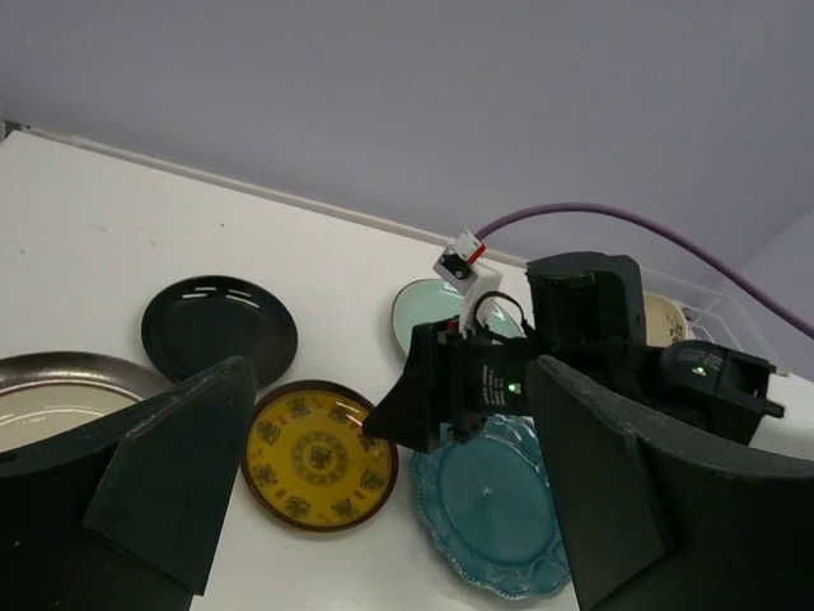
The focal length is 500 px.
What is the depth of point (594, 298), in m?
0.302
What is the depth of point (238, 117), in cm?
63.4
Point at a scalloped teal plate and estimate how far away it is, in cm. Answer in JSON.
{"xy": [485, 505], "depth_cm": 49.8}
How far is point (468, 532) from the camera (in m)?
0.471
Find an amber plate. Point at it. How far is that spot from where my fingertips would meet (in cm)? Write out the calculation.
Where the fingertips would meet: at (391, 367), depth ~ 14.9 cm
Amber plate: at (312, 470), depth ~ 45.3 cm
Ahead = object depth - fingertip depth = 45.3 - 14.9 = 30.4 cm
Right of the fingertips ~ -8.4 cm
Down from the fingertips ~ 12.7 cm
Straight-line distance = sqrt(ahead**2 + right**2 + down**2) = sqrt(30.4**2 + (-8.4)**2 + 12.7**2) = 34.0 cm
